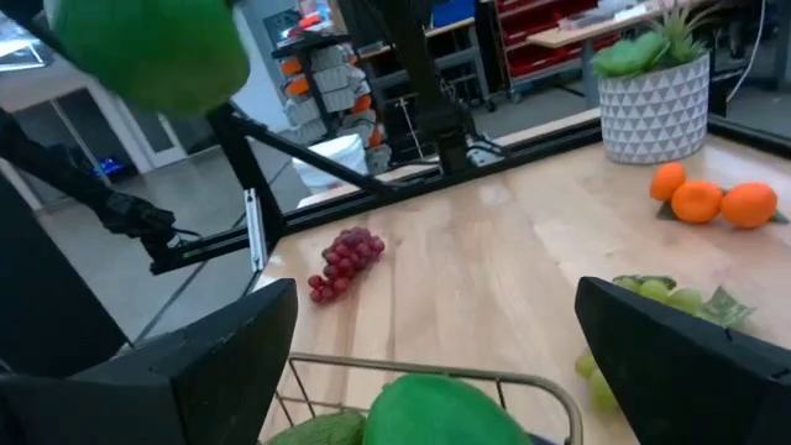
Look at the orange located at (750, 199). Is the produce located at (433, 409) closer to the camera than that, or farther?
Closer
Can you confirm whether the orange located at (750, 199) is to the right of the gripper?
Yes
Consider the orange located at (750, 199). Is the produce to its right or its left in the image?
Left
